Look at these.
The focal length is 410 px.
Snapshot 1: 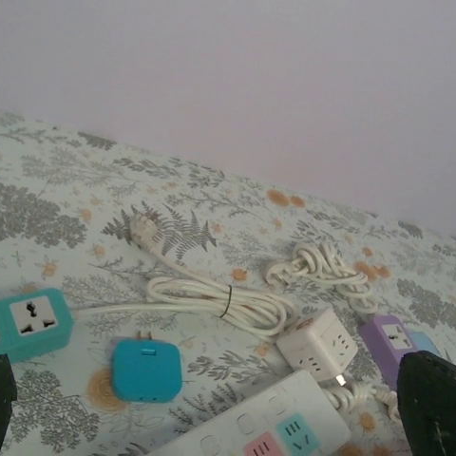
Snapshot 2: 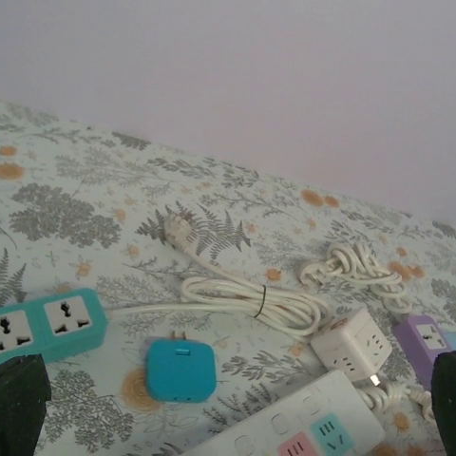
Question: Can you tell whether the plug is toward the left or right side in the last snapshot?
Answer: right

